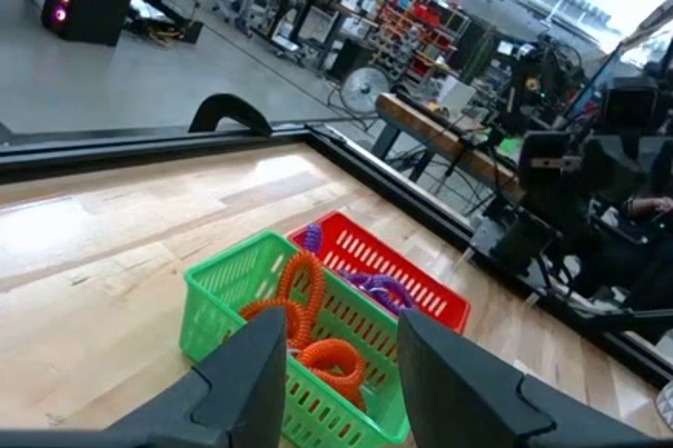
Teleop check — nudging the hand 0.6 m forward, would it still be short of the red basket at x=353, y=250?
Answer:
no
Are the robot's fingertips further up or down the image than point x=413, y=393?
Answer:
In the image, the robot's fingertips appear further up.
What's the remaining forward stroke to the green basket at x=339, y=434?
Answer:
Roughly 123 mm ahead of the tips.
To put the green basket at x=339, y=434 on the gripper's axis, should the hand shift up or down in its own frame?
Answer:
Shift down.
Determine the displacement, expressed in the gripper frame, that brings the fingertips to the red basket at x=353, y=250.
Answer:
You'd move 31 mm to the right, 104 mm down and 337 mm forward.
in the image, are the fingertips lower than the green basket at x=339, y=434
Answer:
No.
